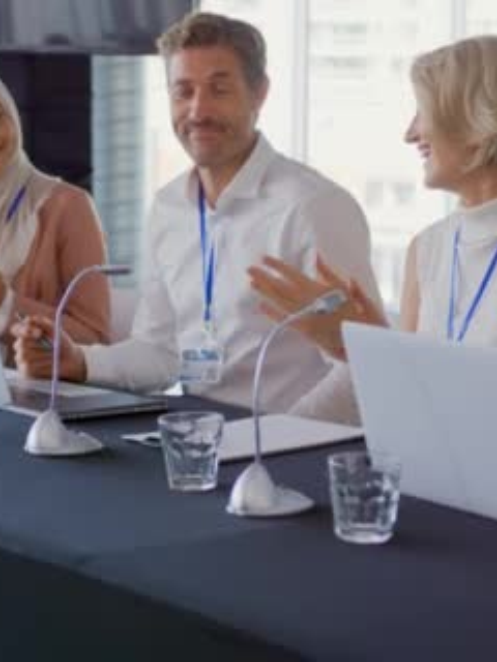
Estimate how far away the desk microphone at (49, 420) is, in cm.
258.0
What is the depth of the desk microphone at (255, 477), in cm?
214.1
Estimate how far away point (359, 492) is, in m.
1.984
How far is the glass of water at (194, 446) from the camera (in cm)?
229.7
